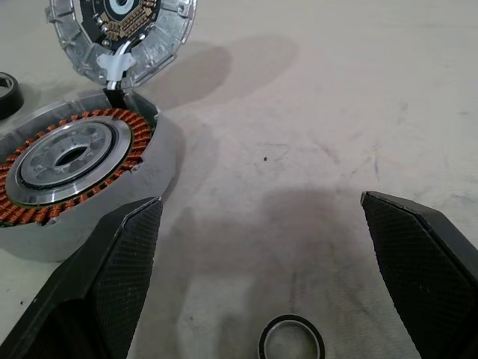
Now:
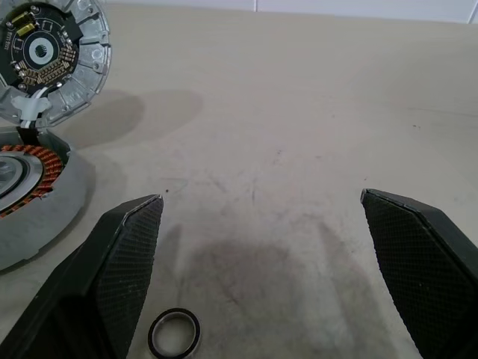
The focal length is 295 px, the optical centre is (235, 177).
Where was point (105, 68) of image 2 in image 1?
[191, 10]
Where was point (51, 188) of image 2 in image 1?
[141, 159]
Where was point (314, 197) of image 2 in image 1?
[468, 171]
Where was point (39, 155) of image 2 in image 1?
[126, 120]
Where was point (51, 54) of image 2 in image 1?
[132, 0]
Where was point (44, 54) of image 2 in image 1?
[125, 1]
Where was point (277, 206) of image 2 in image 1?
[413, 183]
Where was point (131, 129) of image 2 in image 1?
[217, 84]
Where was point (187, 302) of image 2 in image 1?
[303, 306]
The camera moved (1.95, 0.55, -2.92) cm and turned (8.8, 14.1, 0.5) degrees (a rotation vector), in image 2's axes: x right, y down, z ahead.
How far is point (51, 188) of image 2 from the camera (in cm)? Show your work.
Match in image 1: (141, 159)
Lens distortion: small
With the camera's turn undone = (141, 159) rotated by (-8.8, -14.1, -0.5) degrees = (52, 206)
Parallax in y = 206 - 188 = 18 px
Pixels from centre = 206 - 177 = 29 px
Depth = (focal length · move down - pixels from centre · move ahead) / parallax = (295 · 0.55 - 29 · (-2.92)) / 18 = (162.25 - (-84.68)) / 18 = 246.93 / 18 = 13.7 cm
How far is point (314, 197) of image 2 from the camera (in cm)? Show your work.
Match in image 1: (468, 171)
Lens distortion: small
With the camera's turn undone = (468, 171) rotated by (-8.8, -14.1, -0.5) degrees = (369, 213)
Parallax in x = 369 - 314 = 55 px
Pixels from centre = 369 - 235 = 134 px
Depth = (focal length · move right - pixels from centre · move ahead) / parallax = (295 · 1.95 - 134 · (-2.92)) / 55 = (575.25 - (-391.28)) / 55 = 966.53 / 55 = 17.6 cm
